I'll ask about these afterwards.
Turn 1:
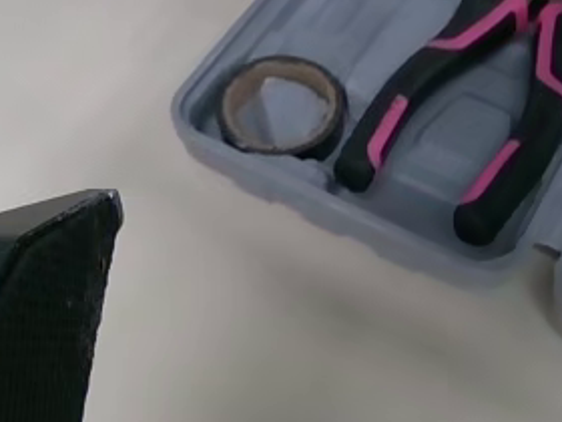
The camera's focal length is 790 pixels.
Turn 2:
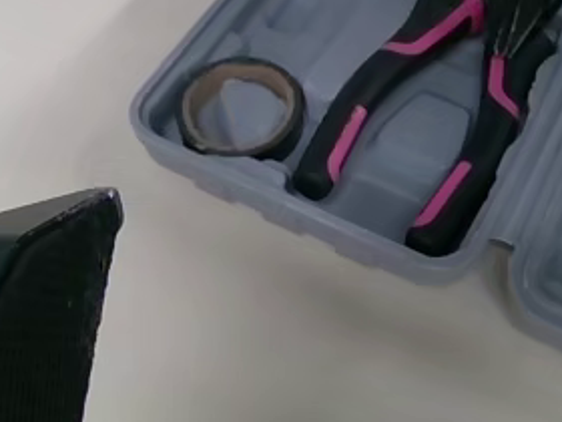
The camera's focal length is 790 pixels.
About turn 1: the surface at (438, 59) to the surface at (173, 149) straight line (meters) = 0.094
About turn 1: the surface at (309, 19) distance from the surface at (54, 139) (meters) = 0.100
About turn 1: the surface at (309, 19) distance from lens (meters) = 0.285
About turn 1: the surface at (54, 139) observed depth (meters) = 0.271
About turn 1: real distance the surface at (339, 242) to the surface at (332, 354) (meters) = 0.036
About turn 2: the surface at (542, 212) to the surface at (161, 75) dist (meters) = 0.132
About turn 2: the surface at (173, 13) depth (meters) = 0.304
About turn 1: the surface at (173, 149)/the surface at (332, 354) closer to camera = surface at (332, 354)
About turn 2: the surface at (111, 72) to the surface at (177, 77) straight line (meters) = 0.033
